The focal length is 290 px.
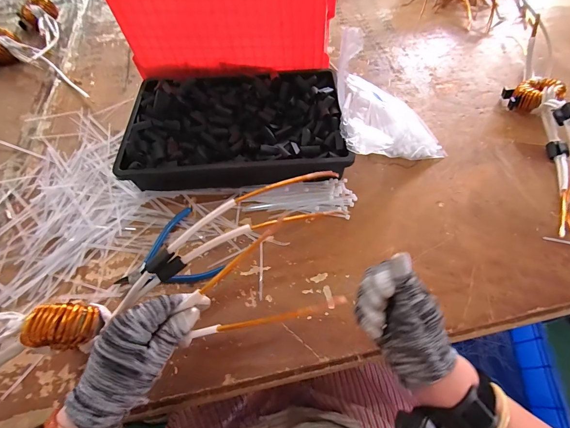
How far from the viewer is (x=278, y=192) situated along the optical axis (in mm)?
484

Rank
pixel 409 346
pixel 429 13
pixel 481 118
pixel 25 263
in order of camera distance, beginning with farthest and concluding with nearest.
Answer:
pixel 429 13 > pixel 481 118 > pixel 25 263 > pixel 409 346

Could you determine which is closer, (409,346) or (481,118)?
(409,346)

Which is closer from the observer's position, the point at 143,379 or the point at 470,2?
the point at 143,379

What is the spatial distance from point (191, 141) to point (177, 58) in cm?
20.4

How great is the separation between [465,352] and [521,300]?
750 mm

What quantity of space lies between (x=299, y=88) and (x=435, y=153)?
27.7cm

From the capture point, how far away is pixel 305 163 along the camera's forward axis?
46.2 cm

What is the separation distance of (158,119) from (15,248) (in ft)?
0.960

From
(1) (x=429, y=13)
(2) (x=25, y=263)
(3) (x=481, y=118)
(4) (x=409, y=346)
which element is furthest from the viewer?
(1) (x=429, y=13)

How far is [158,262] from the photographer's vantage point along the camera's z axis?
33.2cm

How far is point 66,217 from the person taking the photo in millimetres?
482

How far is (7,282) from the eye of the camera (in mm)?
438

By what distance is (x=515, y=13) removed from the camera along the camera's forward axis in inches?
30.27

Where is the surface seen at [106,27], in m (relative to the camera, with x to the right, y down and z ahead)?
(-0.472, -0.495, 0.833)

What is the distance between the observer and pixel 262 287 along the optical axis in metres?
0.407

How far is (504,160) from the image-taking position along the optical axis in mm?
504

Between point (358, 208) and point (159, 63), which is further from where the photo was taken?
point (159, 63)

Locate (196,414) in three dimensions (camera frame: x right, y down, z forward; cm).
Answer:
(-14.0, 32.2, 46.1)

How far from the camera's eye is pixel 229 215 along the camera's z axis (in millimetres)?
477

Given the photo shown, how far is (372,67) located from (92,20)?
2.519 ft

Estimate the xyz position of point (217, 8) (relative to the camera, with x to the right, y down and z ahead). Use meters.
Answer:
(-0.111, -0.346, 0.516)

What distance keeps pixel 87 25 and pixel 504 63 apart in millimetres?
1066
